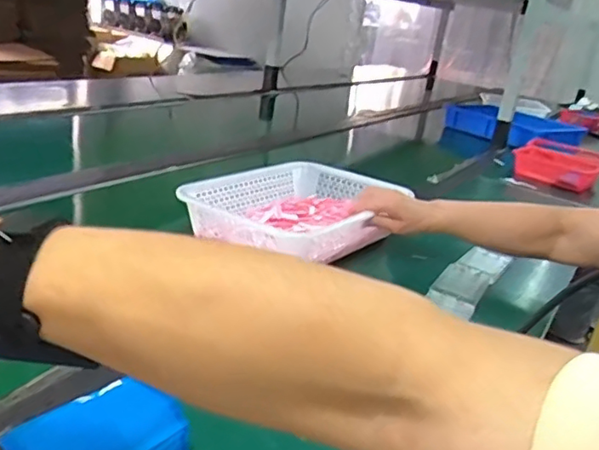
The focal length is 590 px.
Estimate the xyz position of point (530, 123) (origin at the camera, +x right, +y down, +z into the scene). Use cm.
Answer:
(94.1, -41.3, 240.7)

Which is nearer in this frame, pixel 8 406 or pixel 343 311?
pixel 343 311

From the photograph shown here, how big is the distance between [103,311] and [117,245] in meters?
0.03

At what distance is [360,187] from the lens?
1175 millimetres

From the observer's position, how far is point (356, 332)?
23.3cm

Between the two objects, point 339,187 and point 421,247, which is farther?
point 339,187

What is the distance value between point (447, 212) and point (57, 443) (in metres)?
0.73

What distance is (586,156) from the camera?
190.8cm

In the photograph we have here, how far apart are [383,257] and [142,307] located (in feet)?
2.70

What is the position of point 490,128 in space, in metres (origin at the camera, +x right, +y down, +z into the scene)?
(0.824, -0.416, 2.551)

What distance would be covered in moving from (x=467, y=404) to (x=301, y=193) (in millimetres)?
997

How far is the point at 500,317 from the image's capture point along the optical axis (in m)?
1.04

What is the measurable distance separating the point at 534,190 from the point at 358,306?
1.71 m

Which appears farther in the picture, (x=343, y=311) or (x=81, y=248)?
(x=81, y=248)

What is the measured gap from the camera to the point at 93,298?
253mm

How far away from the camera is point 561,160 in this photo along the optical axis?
1859mm

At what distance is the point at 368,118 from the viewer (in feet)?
8.28

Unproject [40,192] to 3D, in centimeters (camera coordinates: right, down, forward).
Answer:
(-48.4, -6.1, 110.5)

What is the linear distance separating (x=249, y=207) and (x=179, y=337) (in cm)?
81.6

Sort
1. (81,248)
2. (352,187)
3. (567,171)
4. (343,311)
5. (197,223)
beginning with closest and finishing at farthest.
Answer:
(343,311) → (81,248) → (197,223) → (352,187) → (567,171)

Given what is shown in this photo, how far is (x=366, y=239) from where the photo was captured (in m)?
0.96

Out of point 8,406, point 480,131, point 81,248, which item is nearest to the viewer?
point 81,248

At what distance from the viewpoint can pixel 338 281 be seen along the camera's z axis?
24.7 cm
